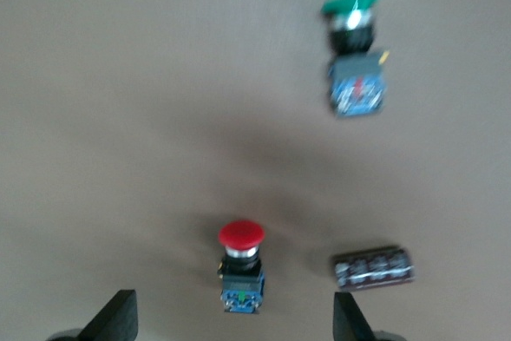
How far left/right must the TCP travel to sit in line with the dark reddish-black cylinder in centimetres? right by 10.6
How far is the red button from where the fingertips are in centimetres? Leave out the unit. 11.8
How much more must the gripper move forward for its fingers to be level with the dark reddish-black cylinder in centimetres? Leave out the unit. 11.3
